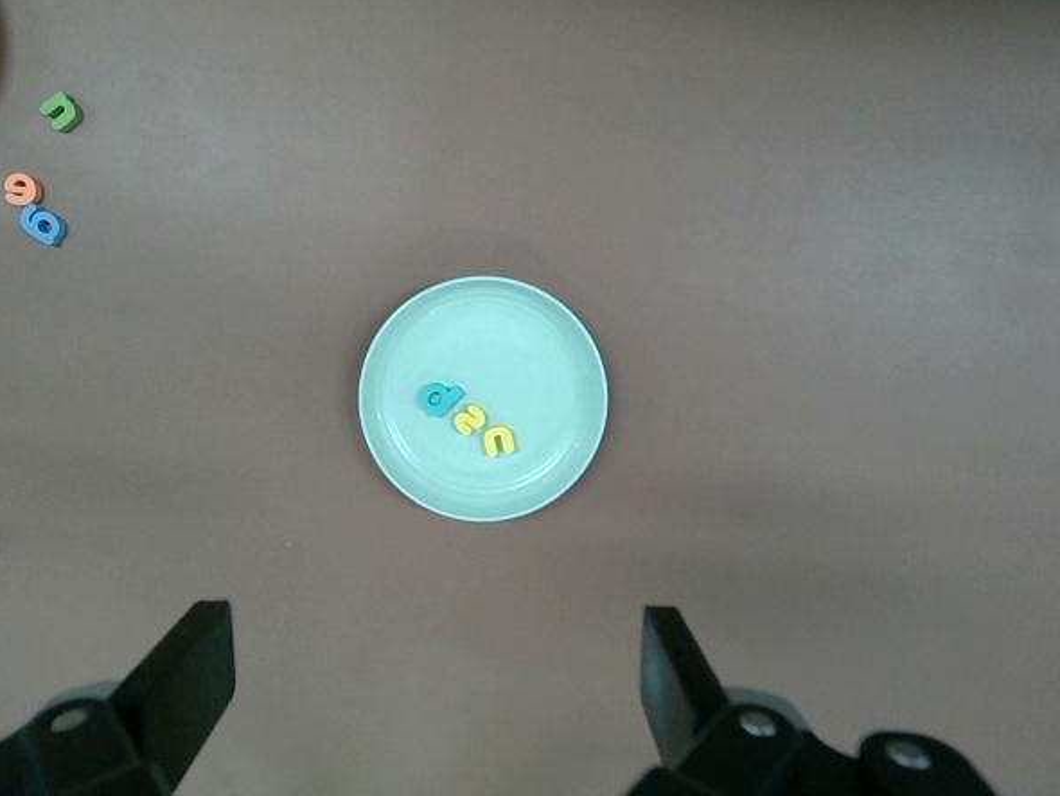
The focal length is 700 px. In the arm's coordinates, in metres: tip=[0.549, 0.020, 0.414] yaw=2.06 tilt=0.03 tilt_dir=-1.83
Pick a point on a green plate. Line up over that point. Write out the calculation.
Green plate: pixel (541, 338)
Where the gripper would land: (482, 391)
Offset right in the image ≈ 0.049 m
Offset up in the image ≈ 0.043 m
Image right, in the arm's axes = (cos(yaw), sin(yaw)) = (cos(2.06), sin(2.06)) = (-0.470, 0.883)
Image up, in the arm's axes = (-sin(yaw), cos(yaw)) = (-0.883, -0.470)
Move = offset right × image right + offset up × image up = 0.049 × (-0.470, 0.883) + 0.043 × (-0.883, -0.470) = (-0.061, 0.023) m
New position = tip + move = (0.549, 0.020) + (-0.061, 0.023) = (0.488, 0.043) m
Distance to move = √((-0.061)² + 0.023²) = 0.065 m
Already lined up (within 0.02 m)? 0.065 ≥ 0.02, so no
